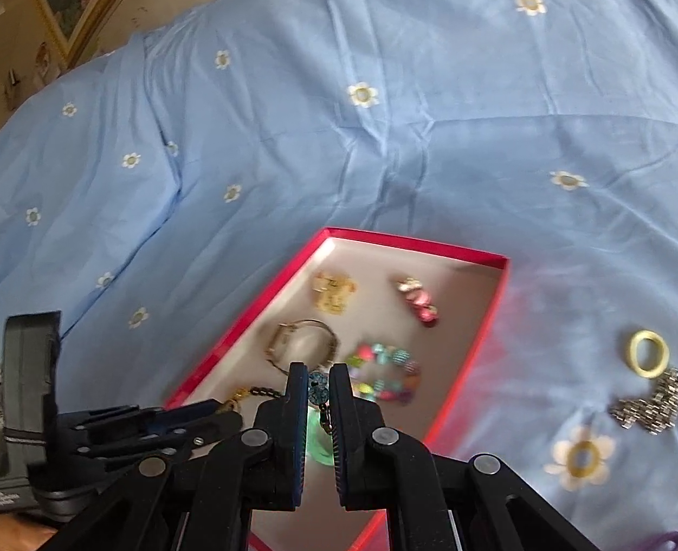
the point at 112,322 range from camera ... 501 millimeters.
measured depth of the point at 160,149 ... 738 millimeters.
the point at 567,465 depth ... 149 millimeters.
